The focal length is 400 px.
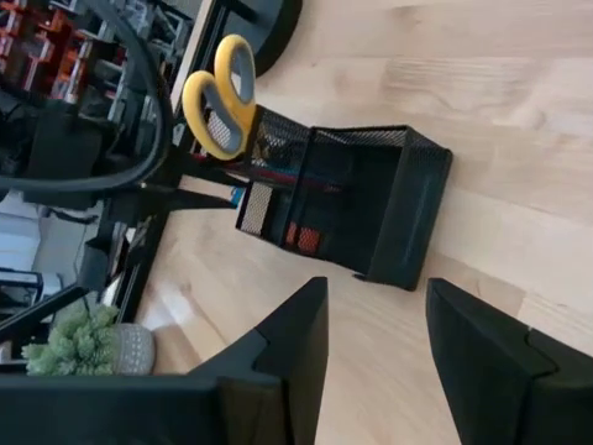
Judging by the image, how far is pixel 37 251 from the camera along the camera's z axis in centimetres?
535.2

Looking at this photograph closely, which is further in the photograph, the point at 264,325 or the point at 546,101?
the point at 546,101

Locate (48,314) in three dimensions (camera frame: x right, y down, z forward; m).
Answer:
(-0.366, 0.137, 0.625)

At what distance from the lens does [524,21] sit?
0.832ft

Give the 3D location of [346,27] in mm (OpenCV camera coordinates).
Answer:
(52, -200, 404)

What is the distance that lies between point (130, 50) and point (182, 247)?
1.215 ft

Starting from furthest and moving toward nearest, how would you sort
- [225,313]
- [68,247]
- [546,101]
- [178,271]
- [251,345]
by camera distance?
1. [68,247]
2. [178,271]
3. [225,313]
4. [546,101]
5. [251,345]

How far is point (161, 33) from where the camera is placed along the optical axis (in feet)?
6.816

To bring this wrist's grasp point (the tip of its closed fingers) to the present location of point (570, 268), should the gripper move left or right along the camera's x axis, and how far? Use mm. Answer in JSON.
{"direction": "right", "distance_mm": 130}

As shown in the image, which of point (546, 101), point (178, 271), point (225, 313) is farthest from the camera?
point (178, 271)

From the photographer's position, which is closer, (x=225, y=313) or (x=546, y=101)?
(x=546, y=101)

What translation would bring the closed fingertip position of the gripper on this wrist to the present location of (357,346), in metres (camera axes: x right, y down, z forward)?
(0.027, 0.079, 0.204)

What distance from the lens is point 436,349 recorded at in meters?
0.092

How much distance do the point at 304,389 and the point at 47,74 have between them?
2297 mm

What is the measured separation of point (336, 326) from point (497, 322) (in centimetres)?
26.9

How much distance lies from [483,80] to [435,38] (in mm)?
67

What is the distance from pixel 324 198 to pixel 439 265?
4.60 inches

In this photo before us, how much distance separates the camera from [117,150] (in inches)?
11.69

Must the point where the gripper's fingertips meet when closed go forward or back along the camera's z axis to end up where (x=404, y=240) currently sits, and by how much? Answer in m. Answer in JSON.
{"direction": "forward", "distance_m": 0.158}

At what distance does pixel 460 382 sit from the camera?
79mm

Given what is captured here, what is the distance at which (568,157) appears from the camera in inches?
8.50

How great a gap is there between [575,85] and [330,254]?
22.0 cm

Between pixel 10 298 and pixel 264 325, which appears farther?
pixel 10 298

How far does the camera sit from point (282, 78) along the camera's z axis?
48.5cm

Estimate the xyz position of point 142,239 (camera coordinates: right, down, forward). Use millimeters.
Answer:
(-245, 27, 666)

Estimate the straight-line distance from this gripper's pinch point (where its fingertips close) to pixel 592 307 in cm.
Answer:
16.1

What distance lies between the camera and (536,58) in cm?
24.3
